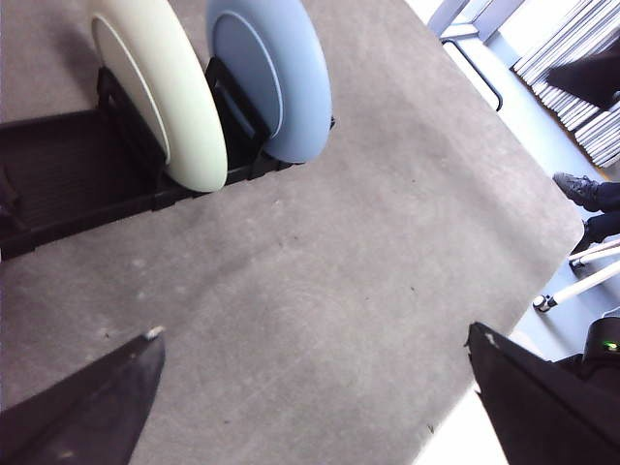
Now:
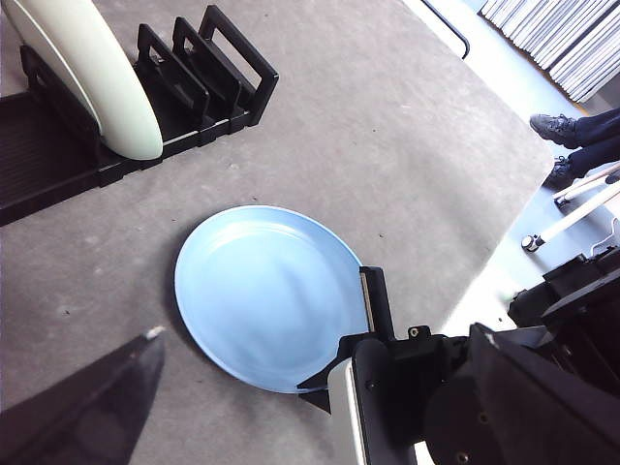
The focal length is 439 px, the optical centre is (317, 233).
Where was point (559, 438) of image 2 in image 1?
on the gripper
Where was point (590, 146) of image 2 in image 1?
[610, 212]
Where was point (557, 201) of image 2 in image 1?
[572, 263]
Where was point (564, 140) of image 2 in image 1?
[585, 202]
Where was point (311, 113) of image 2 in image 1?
[355, 158]
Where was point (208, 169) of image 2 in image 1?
[254, 203]
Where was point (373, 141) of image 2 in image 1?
[412, 192]
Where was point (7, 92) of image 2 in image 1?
[75, 107]
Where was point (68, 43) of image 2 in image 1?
[159, 80]
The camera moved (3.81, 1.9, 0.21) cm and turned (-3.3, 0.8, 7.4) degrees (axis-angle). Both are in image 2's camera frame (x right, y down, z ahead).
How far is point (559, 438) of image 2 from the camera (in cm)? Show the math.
Same point in image 1: it moves with the camera, so can't triangulate
Depth: about 8.3 cm
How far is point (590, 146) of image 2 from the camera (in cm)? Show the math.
Same point in image 1: (610, 212)
Lens distortion: small
Without the rotation = (610, 212) rotated by (3.3, -0.8, -7.4) degrees = (596, 150)
Shift in x = 596 - 590 = 6 px, too small to triangulate
Depth: about 234.4 cm
